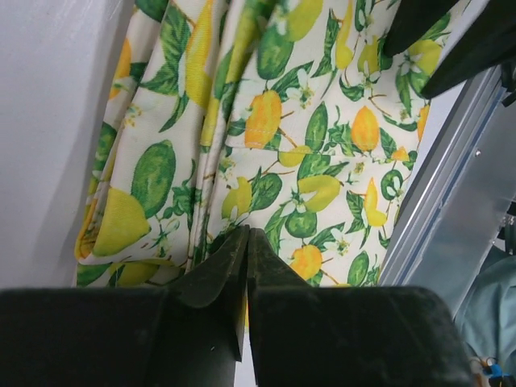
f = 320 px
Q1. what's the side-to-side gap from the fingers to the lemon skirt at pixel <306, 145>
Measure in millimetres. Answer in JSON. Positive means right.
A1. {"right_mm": 28}

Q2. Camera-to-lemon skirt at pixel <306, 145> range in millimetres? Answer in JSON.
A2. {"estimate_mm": 151}

